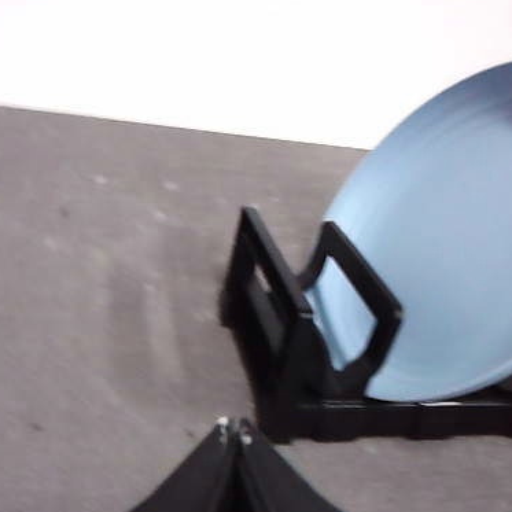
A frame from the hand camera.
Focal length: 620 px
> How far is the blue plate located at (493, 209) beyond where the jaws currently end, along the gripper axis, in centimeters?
It's 23.1 cm.
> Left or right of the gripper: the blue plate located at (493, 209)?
From what I can see, right.
